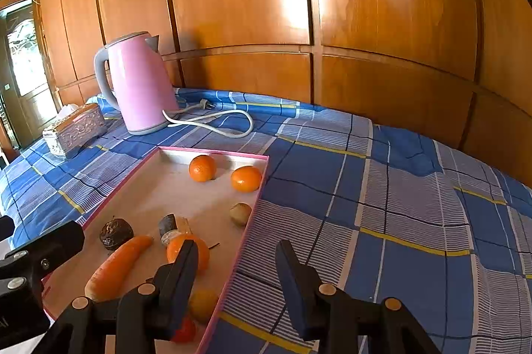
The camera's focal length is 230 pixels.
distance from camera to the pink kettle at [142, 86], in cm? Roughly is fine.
45
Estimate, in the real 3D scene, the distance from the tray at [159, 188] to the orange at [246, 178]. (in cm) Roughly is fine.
13
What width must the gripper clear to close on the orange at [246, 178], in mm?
39
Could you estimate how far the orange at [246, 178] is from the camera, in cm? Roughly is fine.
29
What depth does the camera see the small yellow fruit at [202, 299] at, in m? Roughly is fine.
0.17
